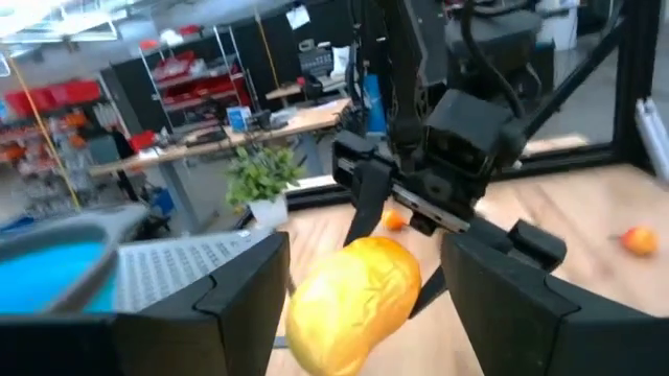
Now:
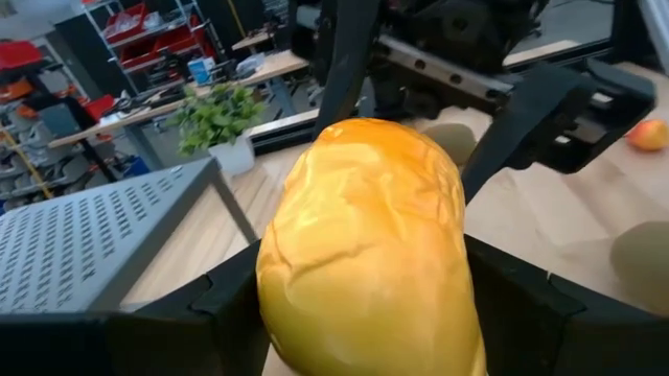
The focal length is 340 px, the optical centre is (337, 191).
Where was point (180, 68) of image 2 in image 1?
[218, 113]
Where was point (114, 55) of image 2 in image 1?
[158, 94]
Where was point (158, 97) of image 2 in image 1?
[195, 138]
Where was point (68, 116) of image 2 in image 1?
[112, 148]
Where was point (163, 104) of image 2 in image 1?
[198, 145]
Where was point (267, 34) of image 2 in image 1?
[299, 88]
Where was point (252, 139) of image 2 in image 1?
[287, 195]
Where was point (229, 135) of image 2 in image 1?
[270, 194]
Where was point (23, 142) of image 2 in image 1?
[69, 168]
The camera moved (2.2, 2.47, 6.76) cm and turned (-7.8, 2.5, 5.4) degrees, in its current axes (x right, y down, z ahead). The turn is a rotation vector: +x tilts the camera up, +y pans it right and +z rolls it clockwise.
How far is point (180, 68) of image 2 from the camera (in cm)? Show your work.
Same point in image 1: (218, 113)
Lens distortion: small
With the camera's turn undone = (218, 113) rotated by (7.8, -2.5, -5.4) degrees = (186, 74)
Parallax in x = 186 - 180 = 6 px, too small to triangulate
Depth ~ 250.3 cm
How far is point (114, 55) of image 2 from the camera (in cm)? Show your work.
Same point in image 1: (158, 94)
Lens distortion: small
With the camera's turn undone = (158, 94) rotated by (7.8, -2.5, -5.4) degrees = (118, 58)
Parallax in x = 118 - 114 = 4 px, too small to triangulate
Depth ~ 445.0 cm
